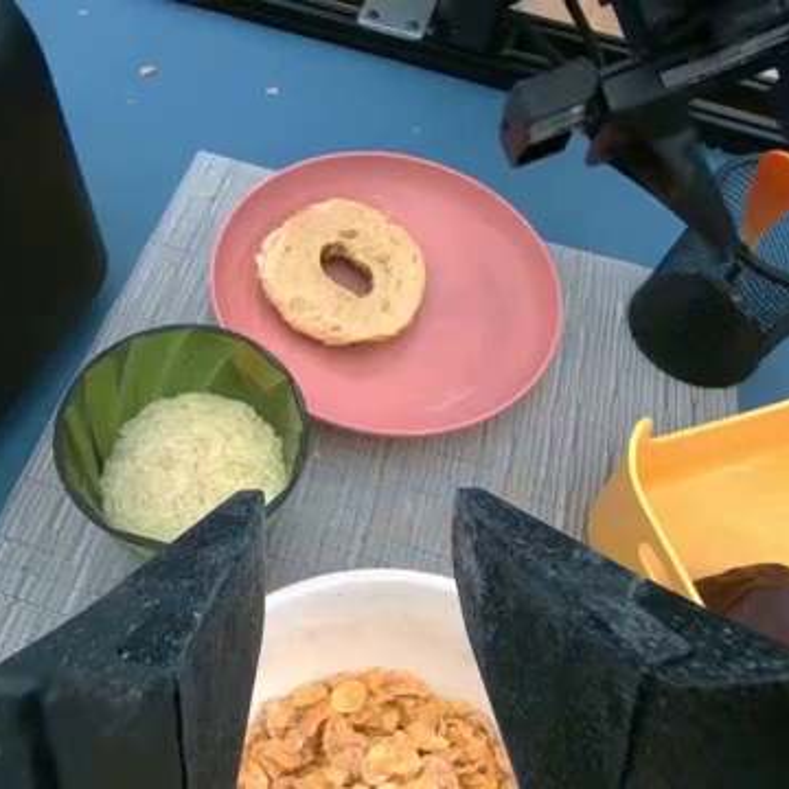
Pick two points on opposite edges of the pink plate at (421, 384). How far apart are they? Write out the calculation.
Physical size: about 19.6 cm
Edge pixels: (274, 175), (508, 403)
Size in the image = sqrt((508 - 274)^2 + (403 - 175)^2) = 327 px
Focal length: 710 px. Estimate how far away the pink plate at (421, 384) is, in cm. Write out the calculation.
Distance from the camera = focal length * physical size / size in the image = 710 * 19.6 / 327 = 42.6 cm
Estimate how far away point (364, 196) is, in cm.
44.8
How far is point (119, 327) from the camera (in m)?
0.41
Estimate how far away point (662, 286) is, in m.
0.40
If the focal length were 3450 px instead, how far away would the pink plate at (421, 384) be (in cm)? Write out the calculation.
Distance from the camera = focal length * physical size / size in the image = 3450 * 19.6 / 327 = 206.8 cm
